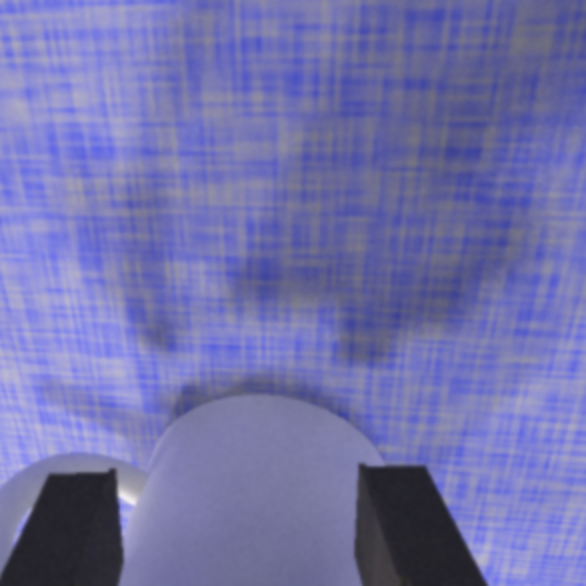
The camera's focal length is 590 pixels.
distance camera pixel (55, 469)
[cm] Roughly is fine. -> 16 centimetres.
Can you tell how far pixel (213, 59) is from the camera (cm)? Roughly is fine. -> 14 centimetres.
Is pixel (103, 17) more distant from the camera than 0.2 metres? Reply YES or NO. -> NO.
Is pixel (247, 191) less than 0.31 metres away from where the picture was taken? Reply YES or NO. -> YES.
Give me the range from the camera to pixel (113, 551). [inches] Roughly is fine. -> 4 inches.
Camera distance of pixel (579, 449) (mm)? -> 187 millimetres.
